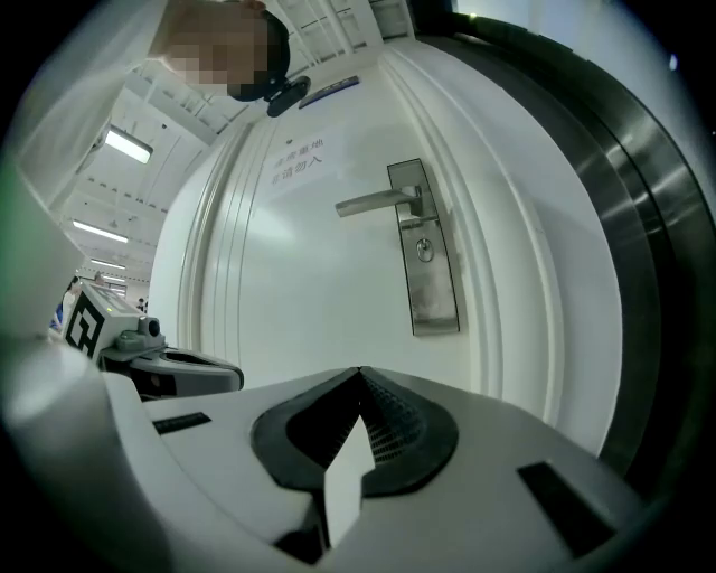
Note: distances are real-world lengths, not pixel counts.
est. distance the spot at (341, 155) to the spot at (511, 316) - 47.8 cm
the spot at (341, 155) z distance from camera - 36.1 cm
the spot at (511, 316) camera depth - 17.1 cm
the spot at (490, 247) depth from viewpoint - 19.4 cm
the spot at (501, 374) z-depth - 16.8 cm
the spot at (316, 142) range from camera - 40.8 cm
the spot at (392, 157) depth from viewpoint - 30.9 cm
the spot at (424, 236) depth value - 25.4 cm
